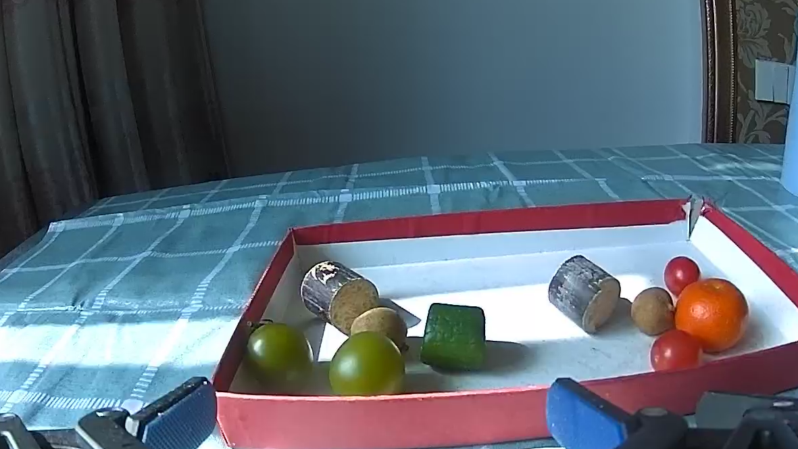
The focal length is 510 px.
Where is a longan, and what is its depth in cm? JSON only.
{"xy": [653, 311], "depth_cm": 24.6}
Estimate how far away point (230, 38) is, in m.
1.21
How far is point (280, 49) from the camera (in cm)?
119.2
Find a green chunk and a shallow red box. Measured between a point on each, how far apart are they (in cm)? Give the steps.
Green chunk: at (452, 336), depth ≈ 23.3 cm
Shallow red box: at (383, 419), depth ≈ 19.2 cm
Offset in the image plane ≈ 4.2 cm
Depth offset = 23.3 - 19.2 = 4.1 cm
Distance = sqrt(offset in the image plane^2 + depth offset^2) = sqrt(4.2^2 + 4.1^2) = 5.9 cm
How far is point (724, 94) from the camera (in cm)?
84.8
